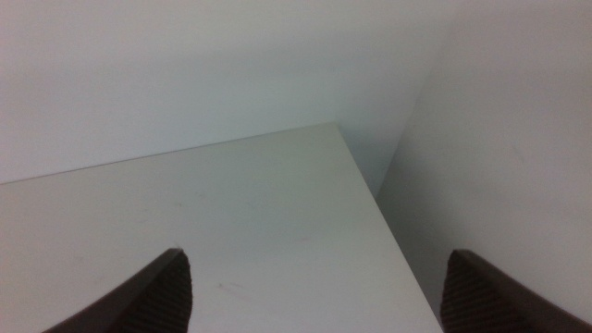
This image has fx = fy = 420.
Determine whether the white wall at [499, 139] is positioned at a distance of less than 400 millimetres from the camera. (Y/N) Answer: N
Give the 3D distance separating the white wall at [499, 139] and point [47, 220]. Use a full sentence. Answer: As the crow flies, the white wall at [499, 139] to point [47, 220] is 612 millimetres.
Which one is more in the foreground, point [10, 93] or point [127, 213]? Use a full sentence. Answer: Of point [10, 93] and point [127, 213], nearest the camera position is point [10, 93].
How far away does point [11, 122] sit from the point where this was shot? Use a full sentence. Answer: Seen from the camera, point [11, 122] lies at a depth of 505 millimetres.
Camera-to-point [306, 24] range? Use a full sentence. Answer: Measured from the camera, point [306, 24] is 519 millimetres away.
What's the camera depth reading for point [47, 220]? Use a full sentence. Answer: The camera sees point [47, 220] at a depth of 552 millimetres.
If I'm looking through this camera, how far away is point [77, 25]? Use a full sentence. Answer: The distance from the camera to point [77, 25] is 433 millimetres.
